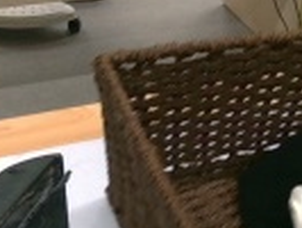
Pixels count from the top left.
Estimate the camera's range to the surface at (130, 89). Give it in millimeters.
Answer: I'd say 335 mm.
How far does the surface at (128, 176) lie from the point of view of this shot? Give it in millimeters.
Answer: 297 mm or so.
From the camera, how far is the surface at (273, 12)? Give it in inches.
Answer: I'd estimate 70.1 in.
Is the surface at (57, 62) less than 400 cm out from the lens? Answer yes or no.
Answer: yes
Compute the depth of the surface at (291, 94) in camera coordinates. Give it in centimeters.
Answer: Looks like 38.4 cm.
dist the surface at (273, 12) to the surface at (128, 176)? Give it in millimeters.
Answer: About 1602 mm, straight-line.
